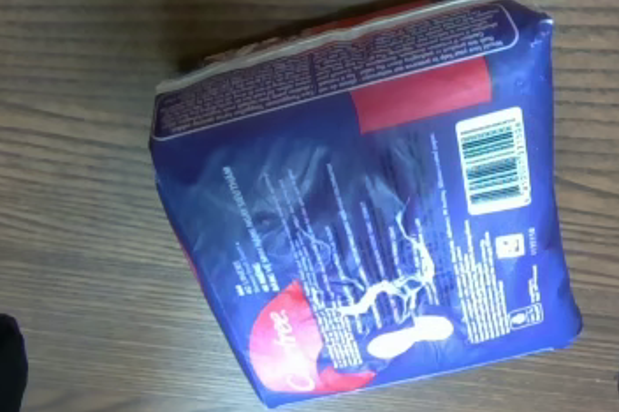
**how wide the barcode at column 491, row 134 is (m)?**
Something like 0.019m.

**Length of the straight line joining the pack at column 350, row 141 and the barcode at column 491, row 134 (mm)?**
Around 39mm, point to point.

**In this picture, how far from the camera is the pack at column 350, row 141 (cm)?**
16.0cm, roughly.

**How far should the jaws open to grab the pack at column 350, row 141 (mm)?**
It's about 115mm across.

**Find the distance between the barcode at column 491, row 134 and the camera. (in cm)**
I'd estimate 16.0cm.

